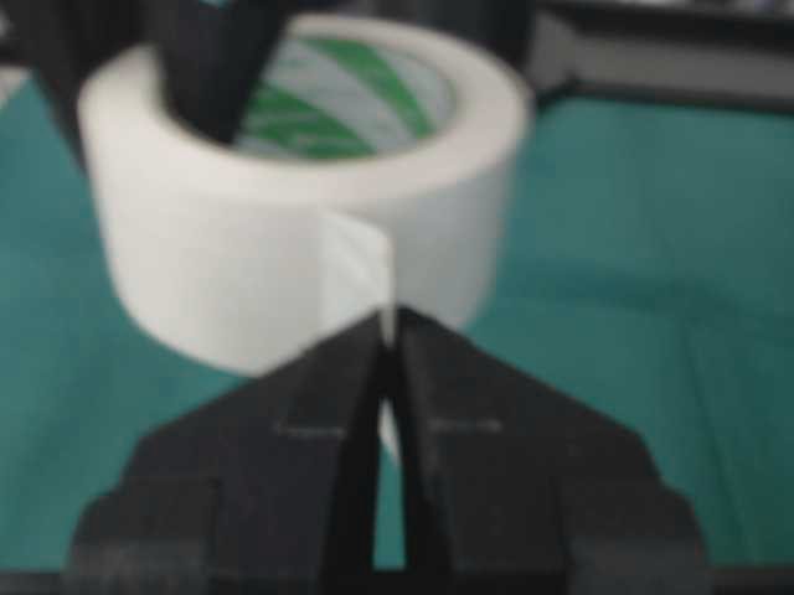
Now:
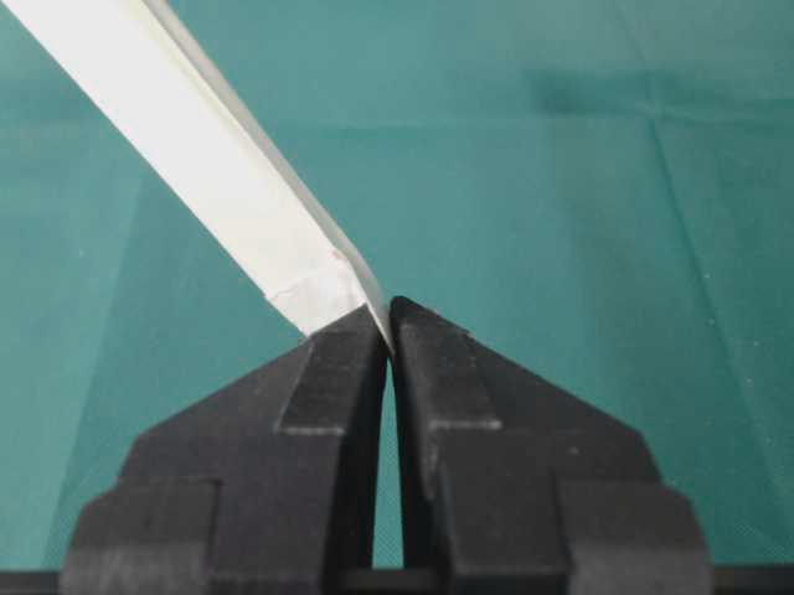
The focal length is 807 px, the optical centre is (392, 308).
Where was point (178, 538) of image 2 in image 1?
on the gripper
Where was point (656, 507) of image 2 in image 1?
on the gripper
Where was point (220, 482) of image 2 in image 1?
on the gripper
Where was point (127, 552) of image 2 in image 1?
on the gripper
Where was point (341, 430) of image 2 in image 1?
on the gripper
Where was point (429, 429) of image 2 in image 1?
on the gripper
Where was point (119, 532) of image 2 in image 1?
on the gripper
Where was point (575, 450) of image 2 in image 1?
on the gripper
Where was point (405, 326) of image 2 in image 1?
on the gripper
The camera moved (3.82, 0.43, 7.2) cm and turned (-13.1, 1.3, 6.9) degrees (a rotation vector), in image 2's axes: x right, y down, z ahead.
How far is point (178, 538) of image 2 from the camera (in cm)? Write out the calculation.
Same point in image 1: it moves with the camera, so can't triangulate
Depth by eye ≈ 7.7 cm
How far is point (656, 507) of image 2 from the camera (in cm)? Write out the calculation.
Same point in image 1: it moves with the camera, so can't triangulate
Depth by eye ≈ 8.0 cm
